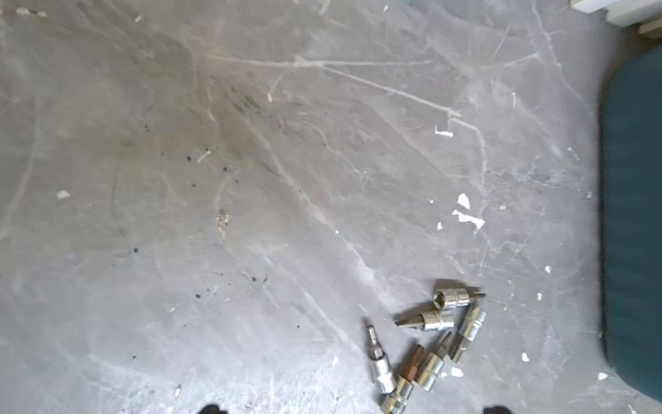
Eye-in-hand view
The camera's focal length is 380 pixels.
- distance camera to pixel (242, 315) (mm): 181
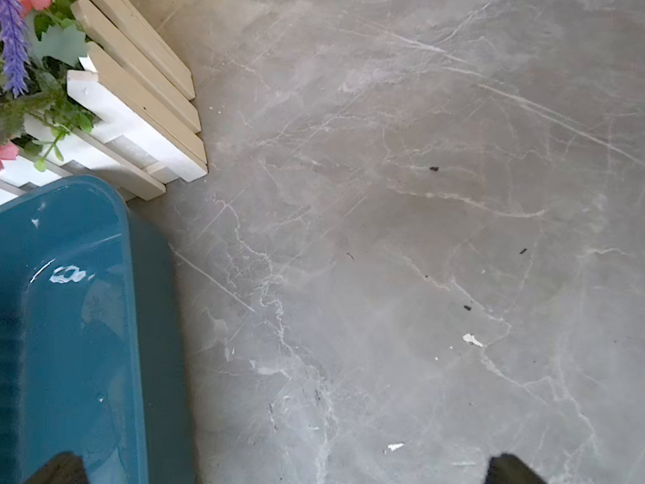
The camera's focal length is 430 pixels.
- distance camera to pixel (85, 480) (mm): 97
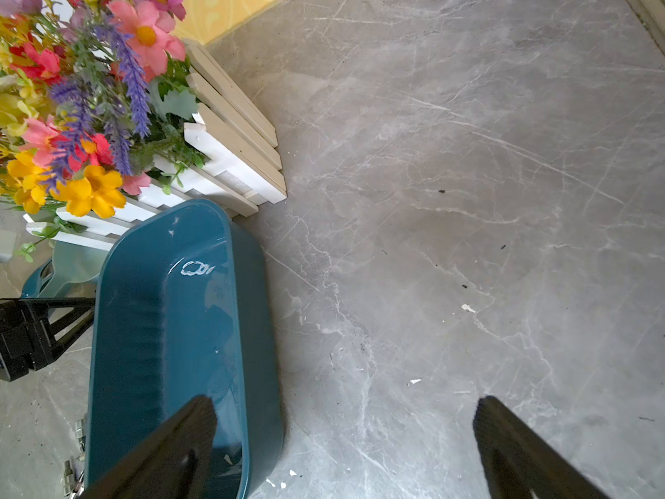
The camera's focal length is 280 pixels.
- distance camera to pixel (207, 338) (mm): 302
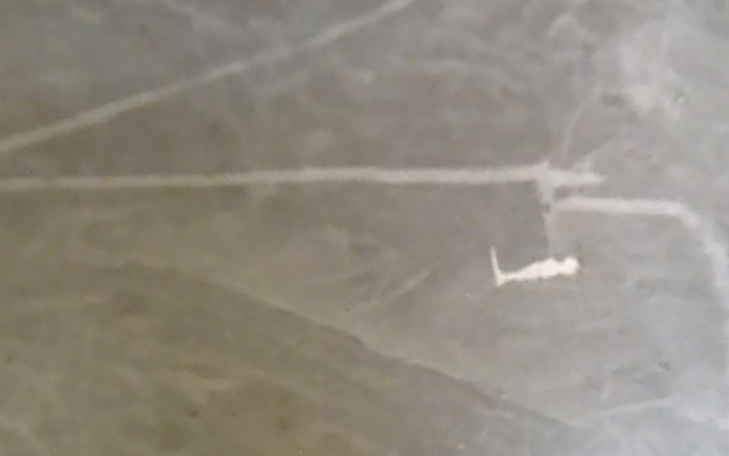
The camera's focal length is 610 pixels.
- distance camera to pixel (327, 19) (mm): 86
